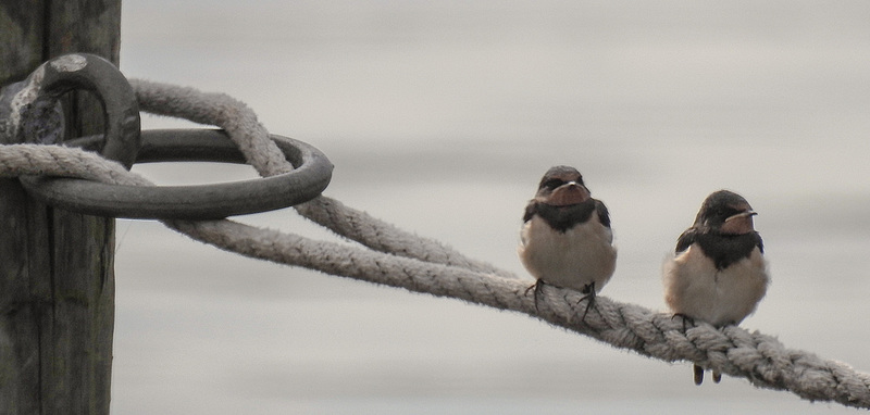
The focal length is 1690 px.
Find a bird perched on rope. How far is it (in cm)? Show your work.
Position in the image: (717, 266)
Edges: (695, 381), (732, 192)
Size in the image = sqrt((732 - 695)**2 + (381 - 192)**2) = 193 px
Actual size ~ 11.2 cm
Distance from the camera = focal length * actual size / size in the image = 1690 * 11.2 / 193 = 98.1 cm
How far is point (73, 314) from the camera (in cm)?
80.5
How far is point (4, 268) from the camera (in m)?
0.779
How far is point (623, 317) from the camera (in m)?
0.826
